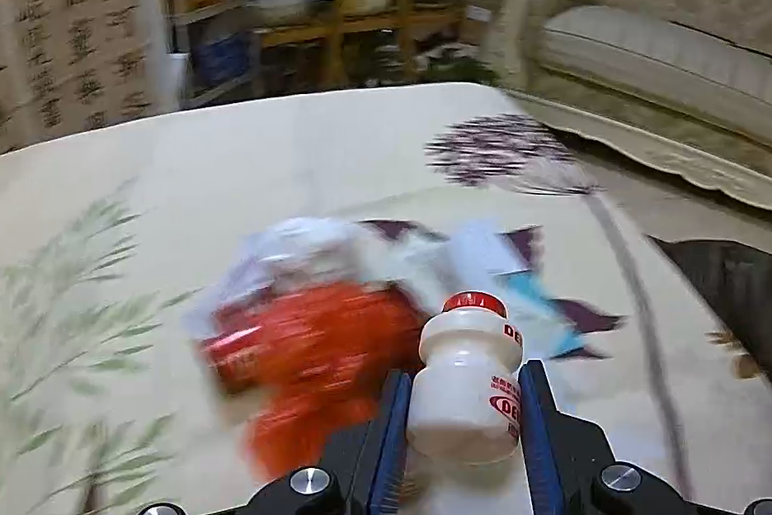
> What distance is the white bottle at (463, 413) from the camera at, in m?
Roughly 0.106m
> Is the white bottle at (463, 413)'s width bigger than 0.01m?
Yes
